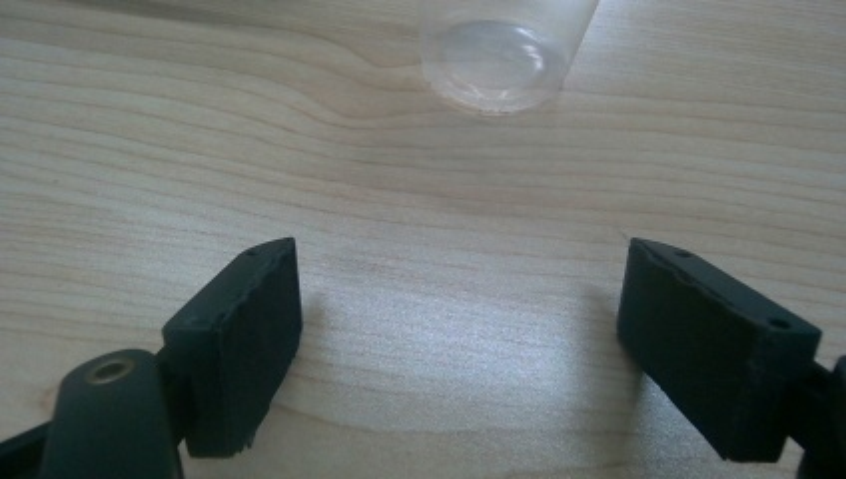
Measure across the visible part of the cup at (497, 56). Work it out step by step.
Physical size ≈ 5.0 cm
Edges: (422, 56), (573, 56)
Size in pixels = 573 − 422 = 151 px
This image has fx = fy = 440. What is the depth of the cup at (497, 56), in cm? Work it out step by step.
Depth = focal length × physical size ÷ size in pixels = 440 × 5.0 ÷ 151 = 14.6 cm
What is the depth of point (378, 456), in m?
0.091
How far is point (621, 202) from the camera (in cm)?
12.1
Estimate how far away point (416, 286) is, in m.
0.109
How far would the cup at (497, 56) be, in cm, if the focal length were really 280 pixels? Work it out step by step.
Depth = focal length × physical size ÷ size in pixels = 280 × 5.0 ÷ 151 = 9.3 cm
